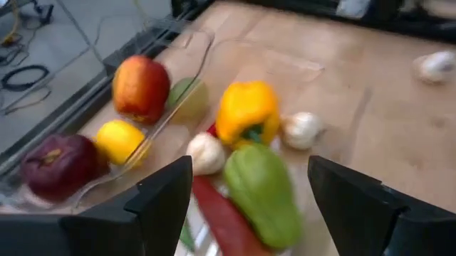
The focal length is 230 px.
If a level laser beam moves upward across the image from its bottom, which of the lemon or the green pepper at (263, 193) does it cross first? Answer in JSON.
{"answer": "the green pepper"}
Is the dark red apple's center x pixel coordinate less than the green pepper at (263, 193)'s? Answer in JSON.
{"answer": "yes"}
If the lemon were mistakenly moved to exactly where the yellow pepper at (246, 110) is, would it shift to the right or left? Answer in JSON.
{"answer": "right"}
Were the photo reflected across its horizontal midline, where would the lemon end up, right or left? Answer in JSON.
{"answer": "left"}
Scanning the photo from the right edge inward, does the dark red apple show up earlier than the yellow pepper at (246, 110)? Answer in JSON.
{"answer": "no"}
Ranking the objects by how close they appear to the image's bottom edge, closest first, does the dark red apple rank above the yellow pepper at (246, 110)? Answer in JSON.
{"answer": "yes"}
